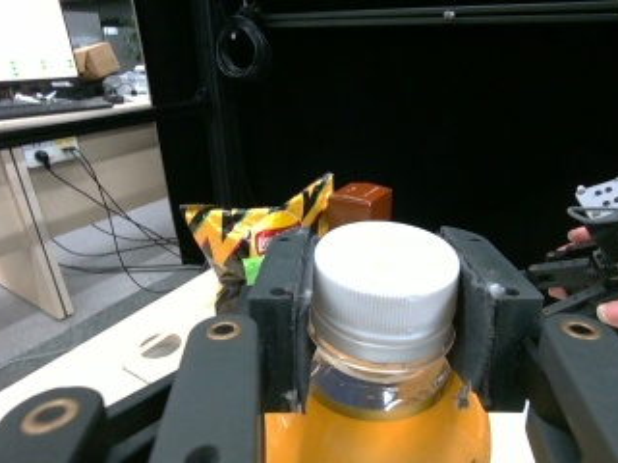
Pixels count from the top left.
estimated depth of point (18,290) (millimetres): 1831
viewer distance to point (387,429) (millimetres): 74
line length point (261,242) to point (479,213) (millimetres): 890
